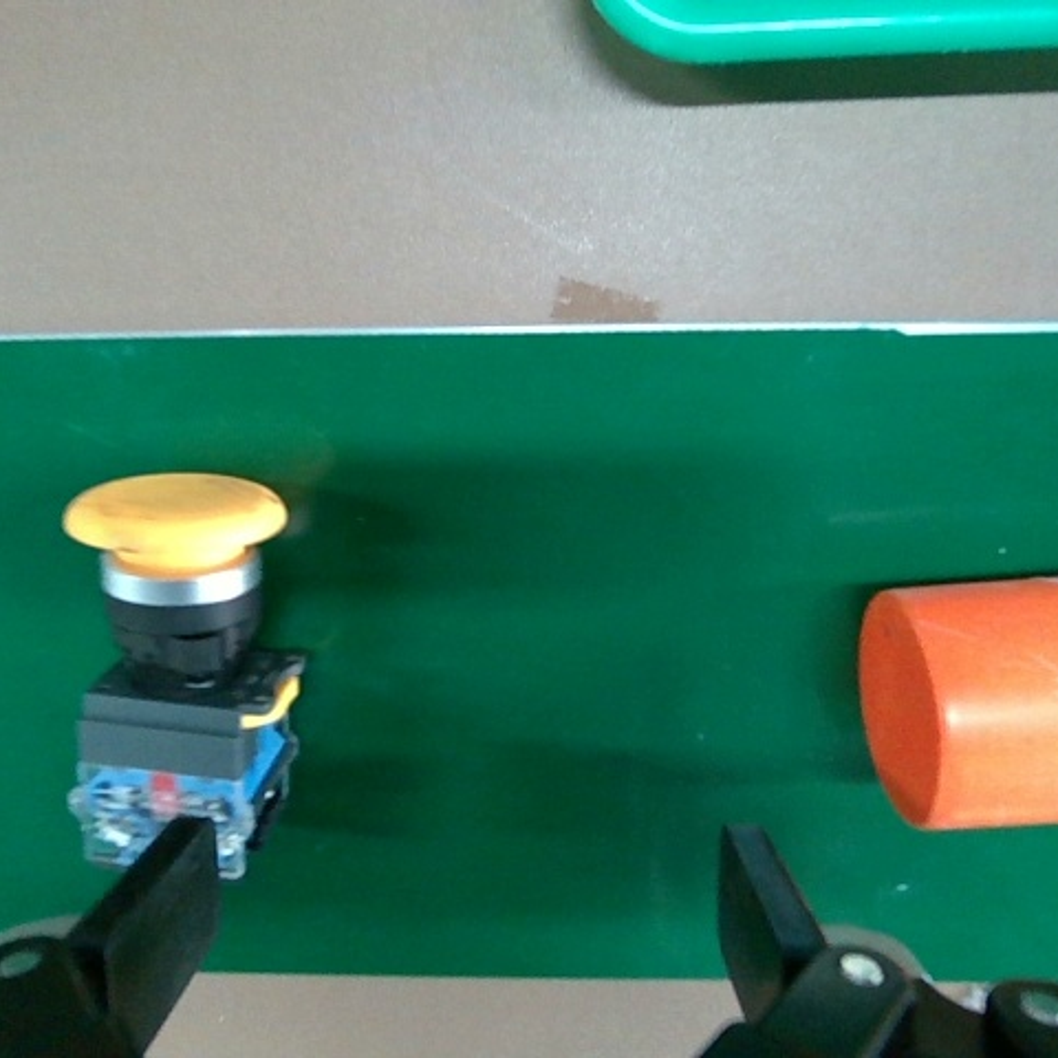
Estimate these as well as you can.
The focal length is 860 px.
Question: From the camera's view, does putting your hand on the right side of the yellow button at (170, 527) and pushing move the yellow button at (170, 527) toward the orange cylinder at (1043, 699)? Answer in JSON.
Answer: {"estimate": "no"}

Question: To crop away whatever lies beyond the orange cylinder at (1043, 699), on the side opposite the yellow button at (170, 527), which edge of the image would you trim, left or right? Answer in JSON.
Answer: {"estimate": "right"}

